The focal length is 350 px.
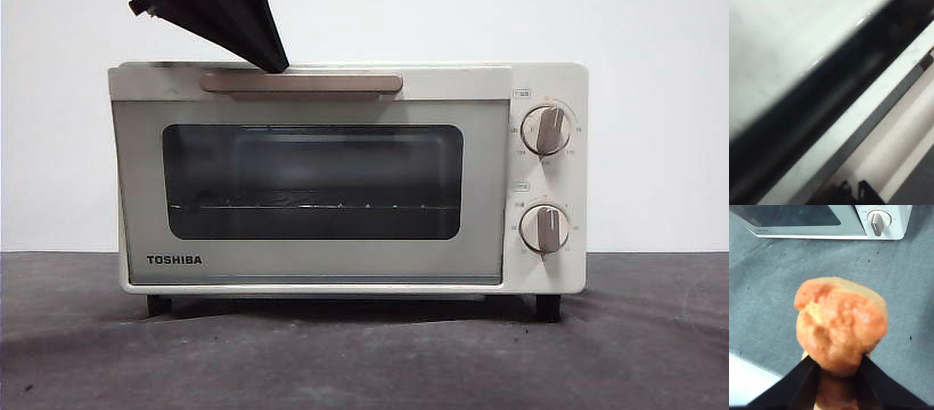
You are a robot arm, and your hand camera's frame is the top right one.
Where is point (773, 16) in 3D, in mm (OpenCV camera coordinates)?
(-21, -32, 131)

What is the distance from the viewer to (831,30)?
131 mm

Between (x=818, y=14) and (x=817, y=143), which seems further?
(x=818, y=14)

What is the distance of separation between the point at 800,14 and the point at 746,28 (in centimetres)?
2.0

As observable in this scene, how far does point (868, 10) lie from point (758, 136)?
0.06 meters

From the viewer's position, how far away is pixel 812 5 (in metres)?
0.13

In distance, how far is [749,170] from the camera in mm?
122

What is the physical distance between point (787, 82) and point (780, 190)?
0.121 feet

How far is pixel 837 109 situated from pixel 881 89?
20mm

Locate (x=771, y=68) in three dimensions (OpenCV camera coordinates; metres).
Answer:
(-0.021, -0.012, 0.123)

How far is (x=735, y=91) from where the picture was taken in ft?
0.39

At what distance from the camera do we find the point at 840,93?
0.429 ft

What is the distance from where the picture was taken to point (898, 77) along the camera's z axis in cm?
11.5

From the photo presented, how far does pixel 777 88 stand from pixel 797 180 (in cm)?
3.3

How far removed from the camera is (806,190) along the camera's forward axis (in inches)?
4.30

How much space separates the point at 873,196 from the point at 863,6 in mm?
74

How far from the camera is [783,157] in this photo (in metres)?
0.12

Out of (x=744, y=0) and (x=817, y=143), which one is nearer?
(x=817, y=143)

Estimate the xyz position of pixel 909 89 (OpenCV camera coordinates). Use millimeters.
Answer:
(26, -4, 116)

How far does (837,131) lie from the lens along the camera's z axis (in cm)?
11.1
